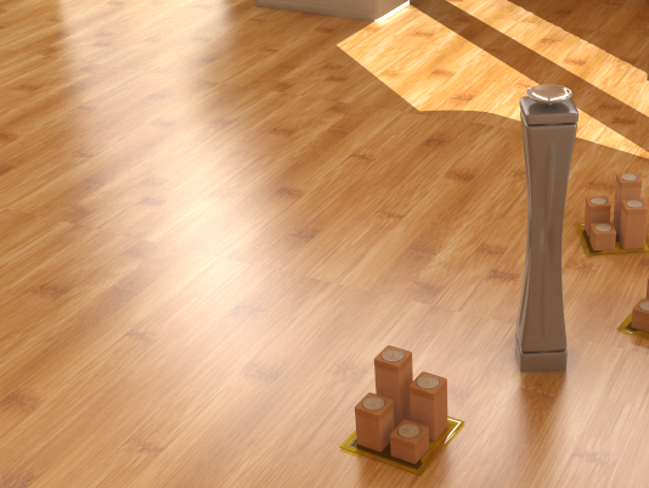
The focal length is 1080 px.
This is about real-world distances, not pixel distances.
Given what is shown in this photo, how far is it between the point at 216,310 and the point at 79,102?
3.96 ft

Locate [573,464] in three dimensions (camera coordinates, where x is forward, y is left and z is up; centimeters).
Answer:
(156, -37, -33)

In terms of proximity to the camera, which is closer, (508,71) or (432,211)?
(432,211)

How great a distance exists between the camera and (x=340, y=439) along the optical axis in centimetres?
166

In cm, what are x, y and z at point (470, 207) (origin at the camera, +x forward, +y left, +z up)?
(231, -32, 8)

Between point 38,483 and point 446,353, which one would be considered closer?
point 38,483

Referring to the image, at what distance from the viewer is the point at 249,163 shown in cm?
259

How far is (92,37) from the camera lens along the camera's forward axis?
138 inches

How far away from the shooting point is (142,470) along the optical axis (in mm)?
1635

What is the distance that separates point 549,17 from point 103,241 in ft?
5.95

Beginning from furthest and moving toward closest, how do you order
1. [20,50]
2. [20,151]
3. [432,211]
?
1. [20,50]
2. [20,151]
3. [432,211]

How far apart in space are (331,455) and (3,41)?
7.71ft

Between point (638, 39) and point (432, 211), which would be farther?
point (638, 39)

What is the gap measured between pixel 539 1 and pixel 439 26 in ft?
1.38

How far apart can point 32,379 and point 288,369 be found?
1.41 feet

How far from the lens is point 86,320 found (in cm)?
202

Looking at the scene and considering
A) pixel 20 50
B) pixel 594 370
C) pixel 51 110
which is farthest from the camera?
pixel 20 50

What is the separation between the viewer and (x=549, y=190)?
162 cm

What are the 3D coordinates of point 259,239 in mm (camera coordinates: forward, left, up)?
(2250, 132, 10)

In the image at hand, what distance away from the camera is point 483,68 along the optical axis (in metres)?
3.07

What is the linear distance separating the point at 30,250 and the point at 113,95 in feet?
2.87

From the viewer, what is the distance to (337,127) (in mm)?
2750

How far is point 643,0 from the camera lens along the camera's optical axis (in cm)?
353
